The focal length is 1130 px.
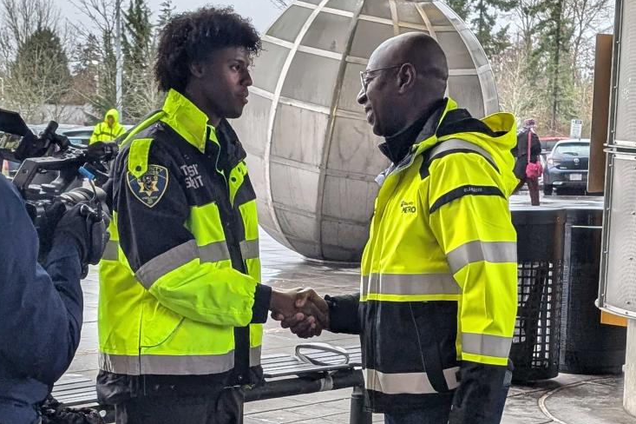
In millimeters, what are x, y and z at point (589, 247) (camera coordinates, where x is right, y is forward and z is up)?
(2020, 8432, -261)

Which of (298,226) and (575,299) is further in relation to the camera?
(298,226)

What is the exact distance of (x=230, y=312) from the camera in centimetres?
352

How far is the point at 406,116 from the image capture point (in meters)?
3.58

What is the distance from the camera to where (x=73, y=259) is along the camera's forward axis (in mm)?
2753

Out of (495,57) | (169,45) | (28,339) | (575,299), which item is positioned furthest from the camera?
(495,57)

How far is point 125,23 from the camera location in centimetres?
4654

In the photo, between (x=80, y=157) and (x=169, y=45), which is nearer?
(x=80, y=157)

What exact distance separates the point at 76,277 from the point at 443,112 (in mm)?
1343

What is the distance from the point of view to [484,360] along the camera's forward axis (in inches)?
125

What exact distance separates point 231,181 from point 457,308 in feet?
2.99

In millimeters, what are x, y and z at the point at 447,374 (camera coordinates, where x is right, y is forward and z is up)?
(384, 3361, -483)

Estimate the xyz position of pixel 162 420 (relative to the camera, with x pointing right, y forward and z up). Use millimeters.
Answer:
(-489, 3563, -657)

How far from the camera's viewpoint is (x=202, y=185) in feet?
11.9

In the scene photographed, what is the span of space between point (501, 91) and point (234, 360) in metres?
60.1

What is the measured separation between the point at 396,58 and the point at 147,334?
3.81 ft

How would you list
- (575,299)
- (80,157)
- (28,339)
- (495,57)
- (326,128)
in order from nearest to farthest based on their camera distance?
(28,339), (80,157), (575,299), (326,128), (495,57)

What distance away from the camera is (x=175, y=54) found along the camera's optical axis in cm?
383

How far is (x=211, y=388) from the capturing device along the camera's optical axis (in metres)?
3.61

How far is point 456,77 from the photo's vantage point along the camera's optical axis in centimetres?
1464

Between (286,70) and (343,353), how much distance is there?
8524 mm

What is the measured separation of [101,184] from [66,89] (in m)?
48.0

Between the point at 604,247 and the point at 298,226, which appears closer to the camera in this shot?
the point at 604,247
